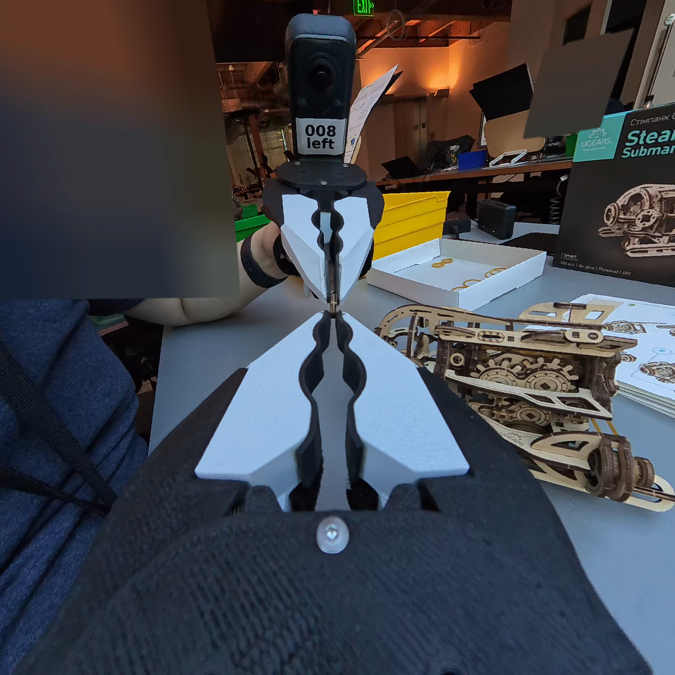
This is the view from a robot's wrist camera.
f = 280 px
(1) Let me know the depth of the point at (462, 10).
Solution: 498.4 centimeters
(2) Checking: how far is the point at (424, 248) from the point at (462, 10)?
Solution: 744.8 centimeters
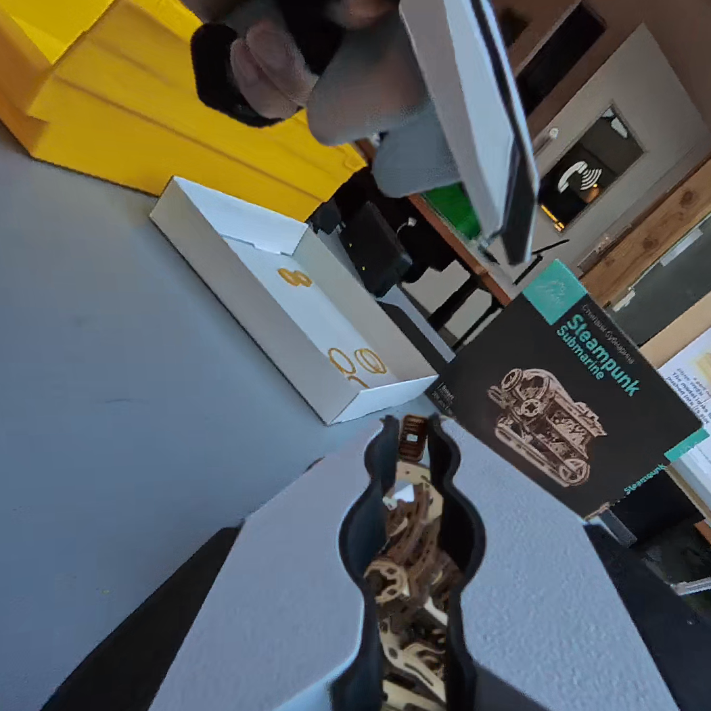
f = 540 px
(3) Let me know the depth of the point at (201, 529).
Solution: 21.9 centimeters
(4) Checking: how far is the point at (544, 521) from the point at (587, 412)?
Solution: 41.1 centimeters
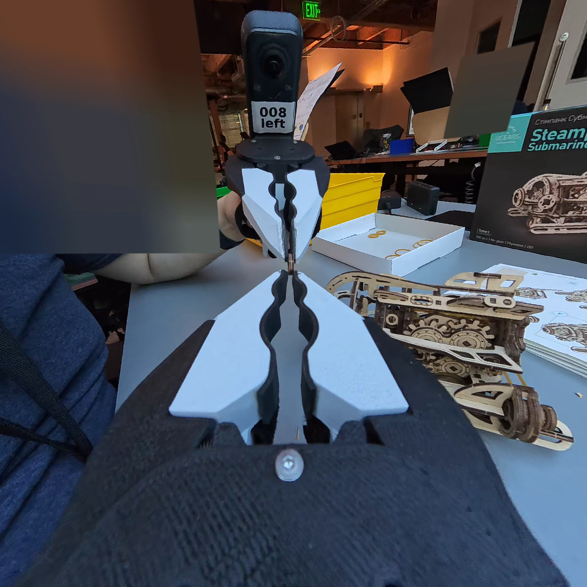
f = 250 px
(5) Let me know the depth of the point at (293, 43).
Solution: 17.7 centimeters
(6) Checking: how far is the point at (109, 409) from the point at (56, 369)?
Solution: 5.6 centimeters
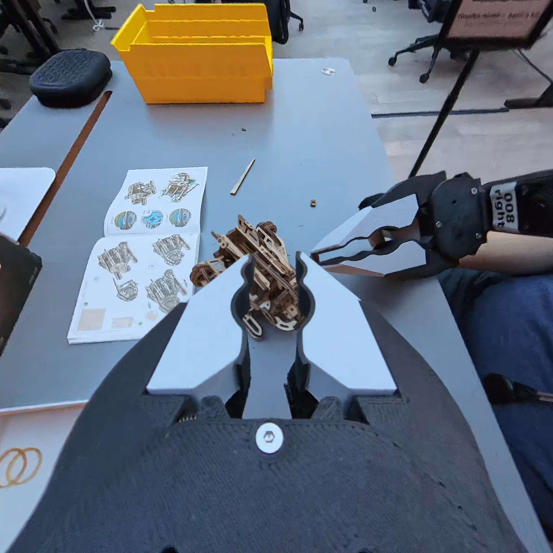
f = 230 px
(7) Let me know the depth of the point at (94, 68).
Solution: 51.3 centimeters
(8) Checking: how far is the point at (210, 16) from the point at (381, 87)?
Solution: 207.2 centimeters
